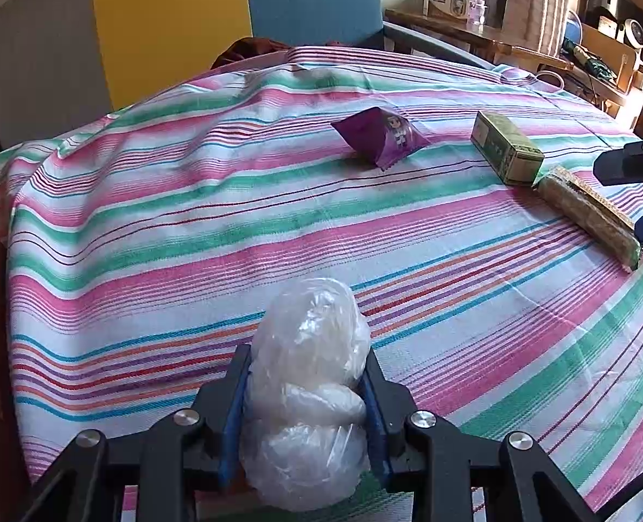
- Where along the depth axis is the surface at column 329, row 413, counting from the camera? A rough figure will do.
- Approx. 8 cm
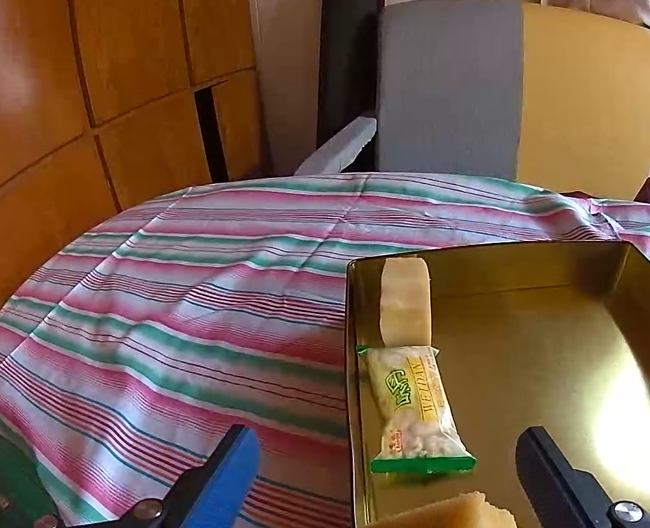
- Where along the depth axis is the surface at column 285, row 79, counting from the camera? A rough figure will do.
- Approx. 131 cm
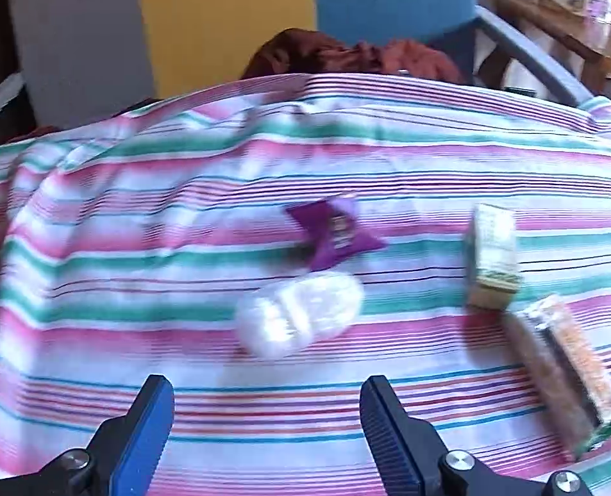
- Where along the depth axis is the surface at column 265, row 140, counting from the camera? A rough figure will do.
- Approx. 33 cm
